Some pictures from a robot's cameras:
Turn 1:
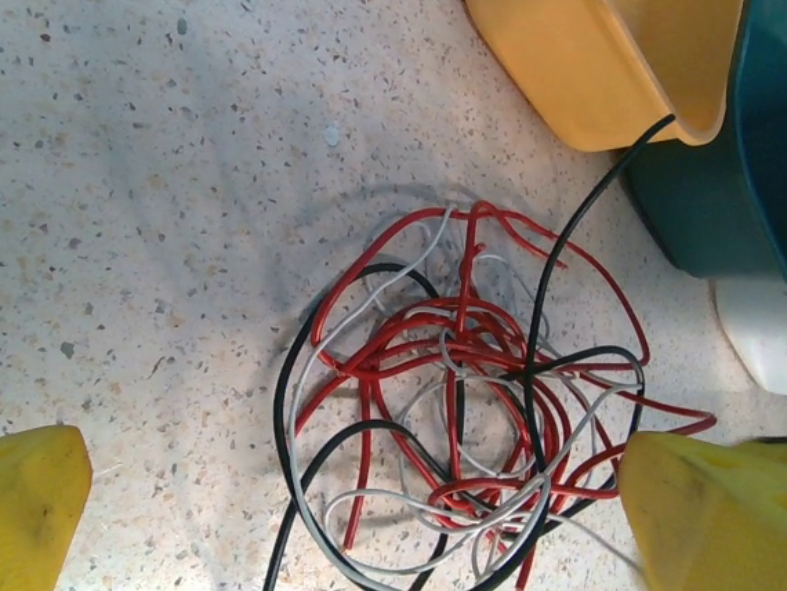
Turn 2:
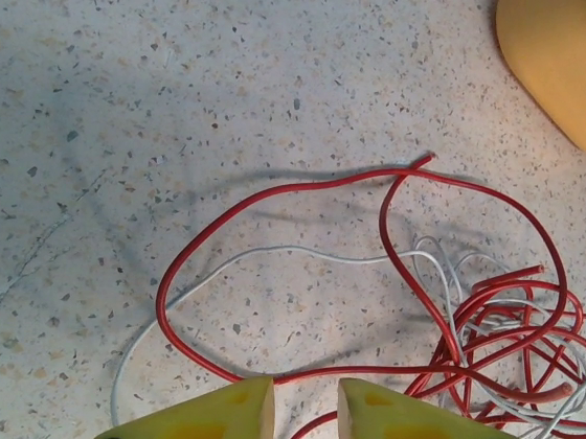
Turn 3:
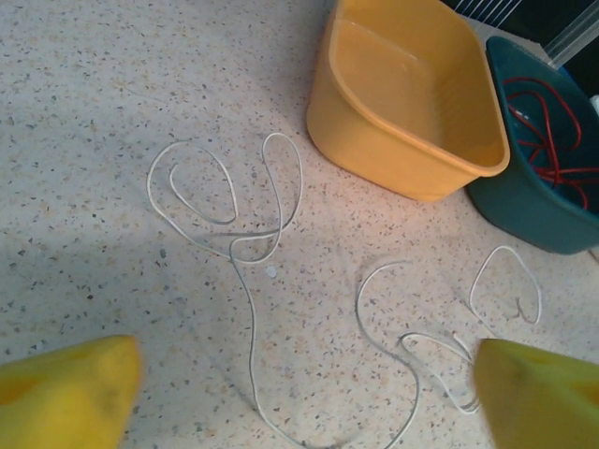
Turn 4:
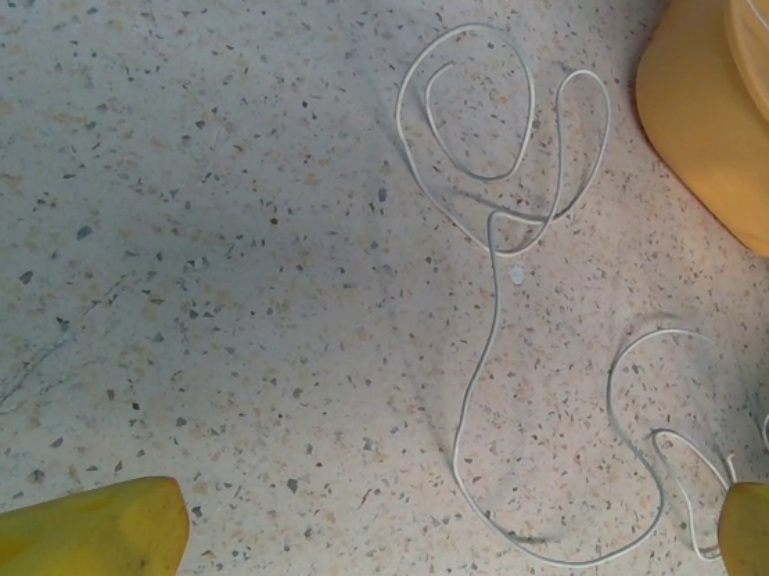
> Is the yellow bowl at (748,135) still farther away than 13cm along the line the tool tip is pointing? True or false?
True.
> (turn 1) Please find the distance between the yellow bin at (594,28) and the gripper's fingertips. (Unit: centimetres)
About 20.9cm.
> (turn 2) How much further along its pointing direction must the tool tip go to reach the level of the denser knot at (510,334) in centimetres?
About 9.0cm.
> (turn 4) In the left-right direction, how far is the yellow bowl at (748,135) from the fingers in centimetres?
Right: 12.3cm.
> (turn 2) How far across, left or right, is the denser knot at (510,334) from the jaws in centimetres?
Right: 9.8cm.
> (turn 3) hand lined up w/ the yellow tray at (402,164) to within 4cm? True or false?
False.
